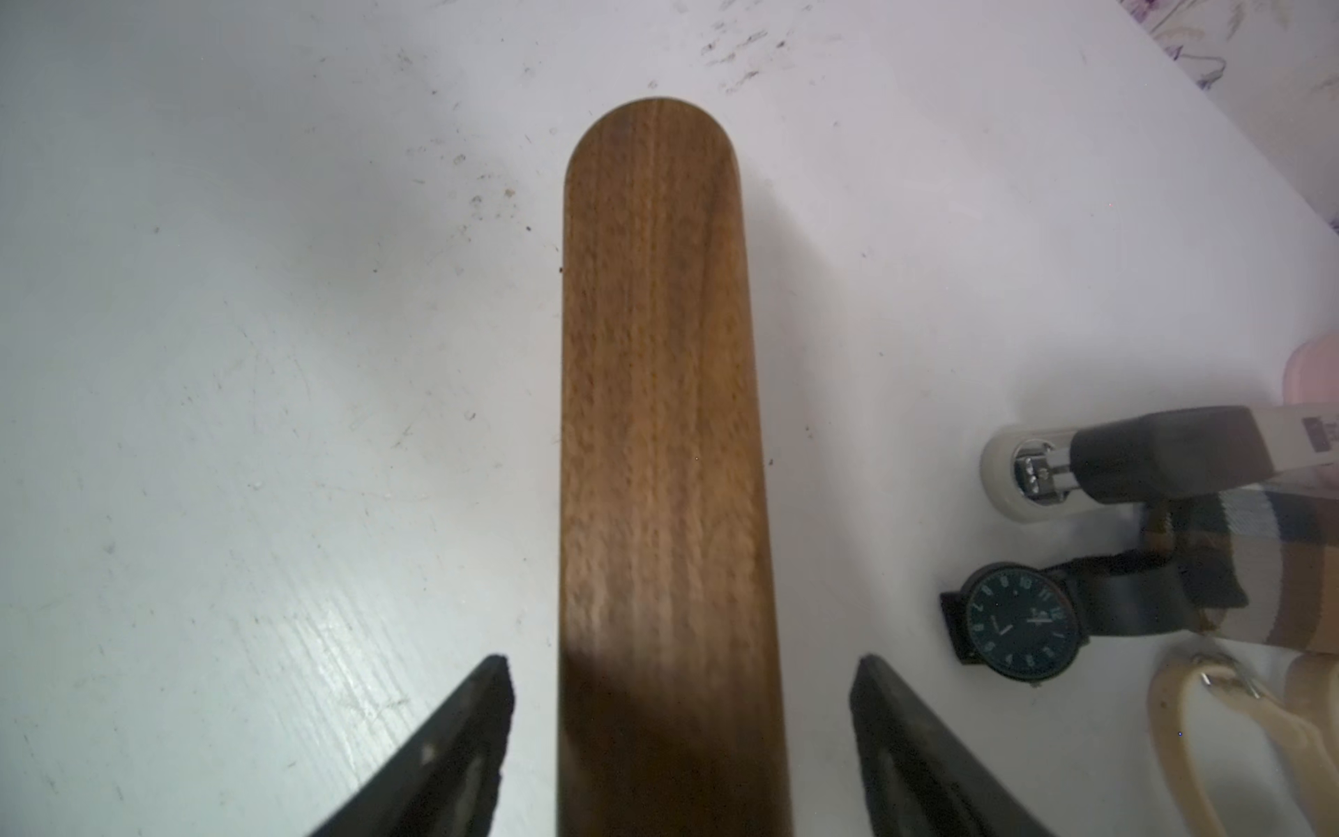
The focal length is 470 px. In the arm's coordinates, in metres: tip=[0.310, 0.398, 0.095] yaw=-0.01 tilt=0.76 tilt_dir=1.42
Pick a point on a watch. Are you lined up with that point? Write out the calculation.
Watch: pixel (1025, 614)
Where the gripper would land if lowered straight down: (674, 679)
Gap right in the image ~ 0.145 m
Gap up in the image ~ 0.005 m
Image right, in the arm's axes = (cos(yaw), sin(yaw)) = (cos(-0.01), sin(-0.01)) = (1.000, -0.010)
Image up, in the arm's axes = (-sin(yaw), cos(yaw)) = (0.010, 1.000)
Move = gap right * image right + gap up * image up = 0.145 * (1.000, -0.010) + 0.005 * (0.010, 1.000) = (0.145, 0.004) m
New position = tip + move = (0.310, 0.398) + (0.145, 0.004) = (0.455, 0.402) m
Distance to move = sqrt(0.145**2 + 0.004**2) = 0.145 m
Lined up (within 0.02 m)? 0.145 >= 0.02, so no
